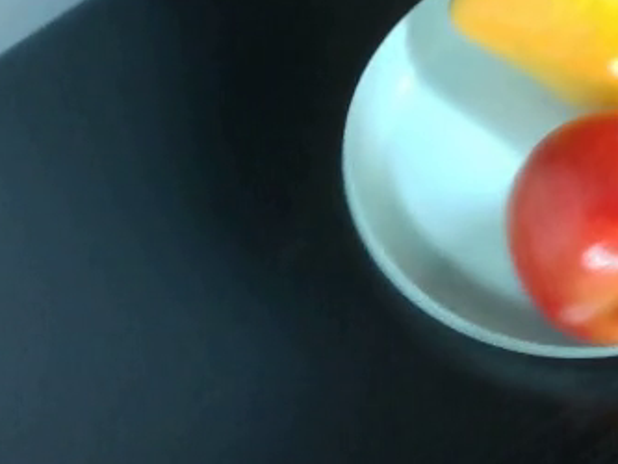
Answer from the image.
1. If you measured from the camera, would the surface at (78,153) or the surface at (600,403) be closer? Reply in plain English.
Looks like the surface at (600,403).
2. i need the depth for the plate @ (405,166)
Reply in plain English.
Approximately 49.9 centimeters.
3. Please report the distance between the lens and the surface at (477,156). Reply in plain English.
Its depth is about 49.6 centimeters.
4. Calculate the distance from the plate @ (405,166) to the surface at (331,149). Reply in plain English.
Around 4.1 centimeters, point to point.
